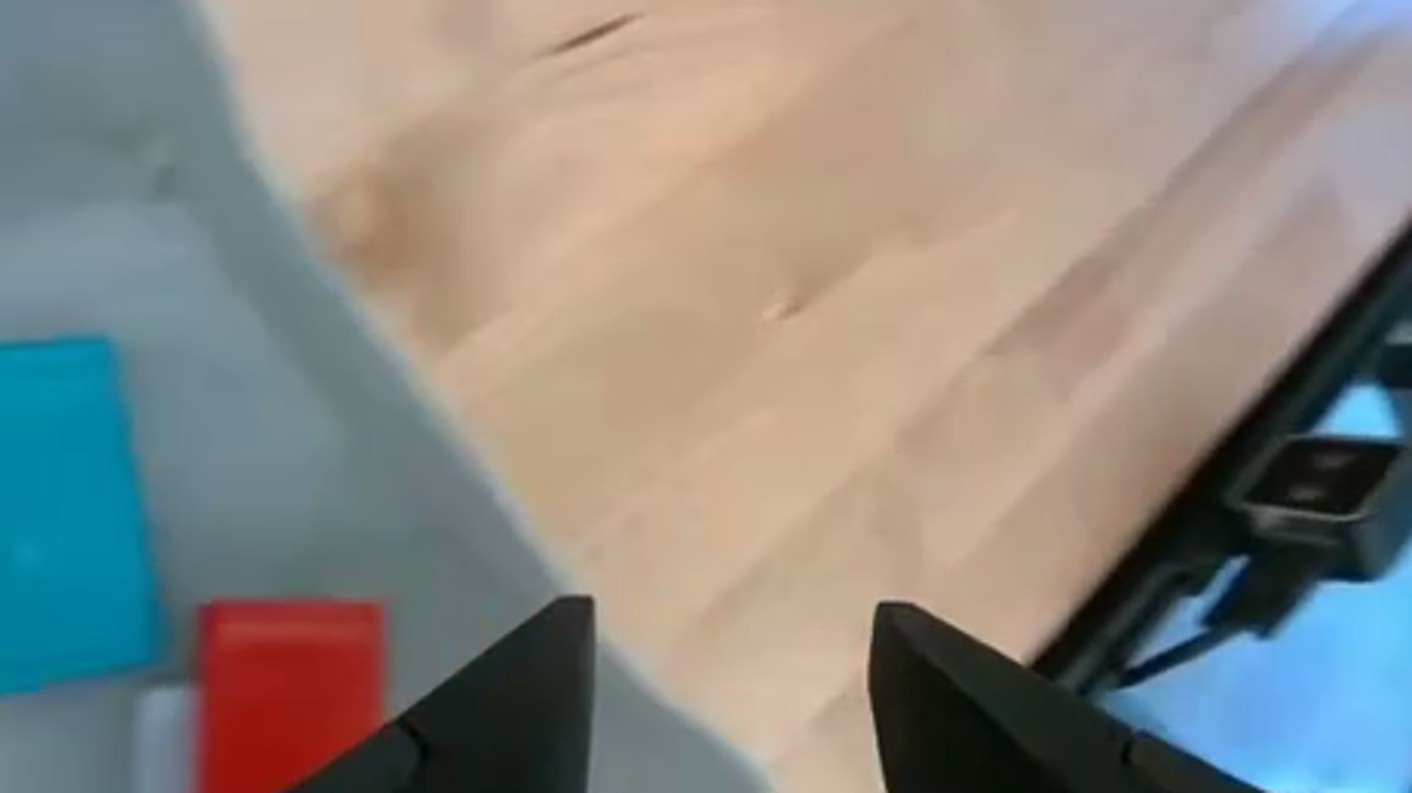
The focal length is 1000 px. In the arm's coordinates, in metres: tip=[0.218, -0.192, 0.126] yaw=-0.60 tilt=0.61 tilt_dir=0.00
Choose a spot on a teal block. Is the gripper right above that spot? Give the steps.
Teal block: pixel (26, 506)
Going straight down, the gripper lands at: (389, 547)
Offset right in the image ~ -0.070 m
Offset up in the image ~ 0.012 m
Image right, in the arm's axes = (cos(yaw), sin(yaw)) = (cos(-0.60), sin(-0.60)) = (0.825, -0.565)
Image up, in the arm's axes = (-sin(yaw), cos(yaw)) = (0.565, 0.825)
Move = offset right * image right + offset up * image up = -0.070 * (0.825, -0.565) + 0.012 * (0.565, 0.825) = (-0.051, 0.049) m
Target = tip + move = (0.218, -0.192) + (-0.051, 0.049) = (0.167, -0.143) m
Distance to move = sqrt((-0.051)**2 + 0.049**2) = 0.071 m
Lined up (within 0.02 m)? 0.071 >= 0.02, so no
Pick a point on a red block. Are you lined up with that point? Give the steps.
Red block: pixel (286, 696)
Going straight down, the gripper lands at: (389, 547)
Offset right in the image ~ -0.028 m
Offset up in the image ~ -0.024 m
Image right, in the arm's axes = (cos(yaw), sin(yaw)) = (cos(-0.60), sin(-0.60)) = (0.825, -0.565)
Image up, in the arm's axes = (-sin(yaw), cos(yaw)) = (0.565, 0.825)
Move = offset right * image right + offset up * image up = -0.028 * (0.825, -0.565) + (-0.024) * (0.565, 0.825) = (-0.037, -0.004) m
Target = tip + move = (0.218, -0.192) + (-0.037, -0.004) = (0.181, -0.196) m
Distance to move = sqrt((-0.037)**2 + (-0.004)**2) = 0.037 m
Lined up (within 0.02 m)? 0.037 >= 0.02, so no
